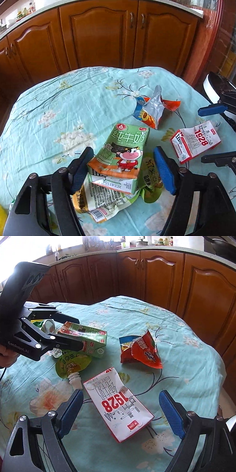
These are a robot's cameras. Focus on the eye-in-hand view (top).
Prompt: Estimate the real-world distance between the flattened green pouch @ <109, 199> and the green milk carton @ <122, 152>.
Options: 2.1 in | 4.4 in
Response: 2.1 in

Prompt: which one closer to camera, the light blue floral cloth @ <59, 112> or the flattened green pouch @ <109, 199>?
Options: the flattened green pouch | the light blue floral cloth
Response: the flattened green pouch

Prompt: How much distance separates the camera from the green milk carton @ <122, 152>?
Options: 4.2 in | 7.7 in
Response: 4.2 in

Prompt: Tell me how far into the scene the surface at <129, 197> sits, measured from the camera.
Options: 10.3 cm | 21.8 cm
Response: 10.3 cm

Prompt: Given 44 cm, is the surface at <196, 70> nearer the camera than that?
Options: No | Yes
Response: No

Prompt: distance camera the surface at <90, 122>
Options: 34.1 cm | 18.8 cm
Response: 18.8 cm

